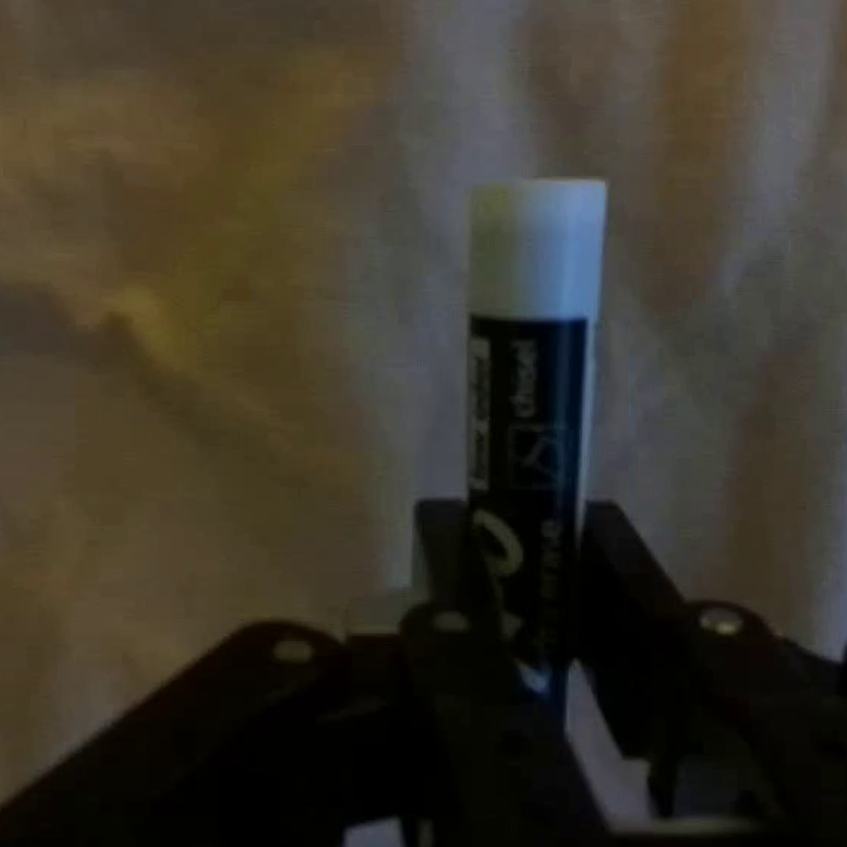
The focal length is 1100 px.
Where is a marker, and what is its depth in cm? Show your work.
Position in the image: (530, 434)
Endpoints: (468, 437), (587, 444)
Apparent size = √((587 − 468)² + (444 − 437)²) = 119 px
Physical size ≈ 1.6 cm
Distance from the camera = focal length × physical size ÷ apparent size = 1100 × 1.6 ÷ 119 = 14.8 cm
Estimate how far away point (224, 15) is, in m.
0.20
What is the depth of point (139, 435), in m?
0.23
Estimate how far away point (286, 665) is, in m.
0.12
